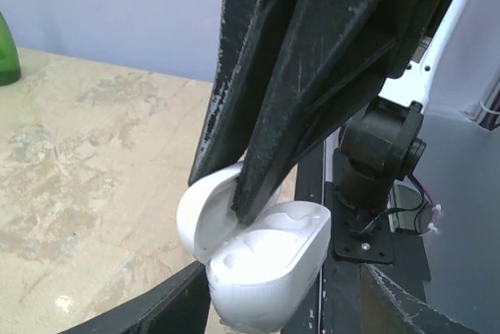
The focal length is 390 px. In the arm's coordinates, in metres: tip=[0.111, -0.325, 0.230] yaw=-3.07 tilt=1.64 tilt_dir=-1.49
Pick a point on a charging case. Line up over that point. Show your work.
Charging case: pixel (264, 264)
Going straight down, the gripper lands at: (283, 271)
Error right in the picture ≈ -0.009 m
Error up in the picture ≈ -0.022 m
Picture right, in the arm's axes = (cos(yaw), sin(yaw)) = (cos(-3.07), sin(-3.07)) = (-0.997, -0.072)
Picture up, in the arm's axes = (-sin(yaw), cos(yaw)) = (0.072, -0.997)
Move = error right × picture right + error up × picture up = -0.009 × (-0.997, -0.072) + (-0.022) × (0.072, -0.997) = (0.007, 0.023) m
Goal = tip + move = (0.111, -0.325) + (0.007, 0.023) = (0.118, -0.302) m
Distance to move = √(0.007² + 0.023²) = 0.024 m
Lined up to begin with (within 0.02 m)? 0.024 ≥ 0.02, so no
